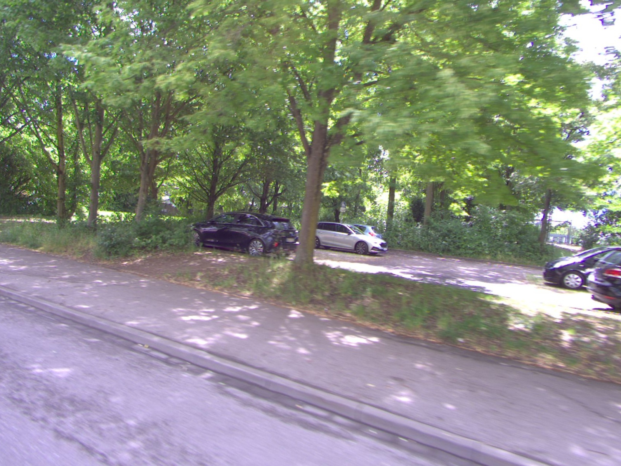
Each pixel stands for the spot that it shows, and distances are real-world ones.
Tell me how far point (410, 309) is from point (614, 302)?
15.0 feet

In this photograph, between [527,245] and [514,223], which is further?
[514,223]

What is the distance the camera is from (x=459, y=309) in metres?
7.29

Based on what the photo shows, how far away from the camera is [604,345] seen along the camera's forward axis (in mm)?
6030

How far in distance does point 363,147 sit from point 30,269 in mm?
8184

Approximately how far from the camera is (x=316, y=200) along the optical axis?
8.94 metres

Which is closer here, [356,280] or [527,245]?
[356,280]

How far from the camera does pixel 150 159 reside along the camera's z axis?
11754 millimetres

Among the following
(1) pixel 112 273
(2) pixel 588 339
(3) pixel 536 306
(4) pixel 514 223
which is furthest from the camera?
(4) pixel 514 223

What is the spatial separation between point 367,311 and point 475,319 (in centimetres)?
185

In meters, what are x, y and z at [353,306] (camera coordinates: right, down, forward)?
(0.80, 1.33, 7.12)

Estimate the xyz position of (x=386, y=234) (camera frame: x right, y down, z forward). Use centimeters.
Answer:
(543, 14, 2744)

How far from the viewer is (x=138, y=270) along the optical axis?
941 centimetres

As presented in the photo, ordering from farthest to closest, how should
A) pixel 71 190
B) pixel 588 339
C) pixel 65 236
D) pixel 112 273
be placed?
pixel 71 190
pixel 65 236
pixel 112 273
pixel 588 339

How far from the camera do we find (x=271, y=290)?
766 cm

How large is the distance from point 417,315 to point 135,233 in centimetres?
810

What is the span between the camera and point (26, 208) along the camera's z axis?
22.4 m

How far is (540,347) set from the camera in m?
5.90

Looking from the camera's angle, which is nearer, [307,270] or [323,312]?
[323,312]

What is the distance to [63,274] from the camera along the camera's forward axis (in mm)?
8134

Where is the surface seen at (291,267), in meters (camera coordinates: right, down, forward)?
(-0.43, 0.76, 8.66)

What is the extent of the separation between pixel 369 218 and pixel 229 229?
2061 centimetres

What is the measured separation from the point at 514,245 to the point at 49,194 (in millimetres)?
28704
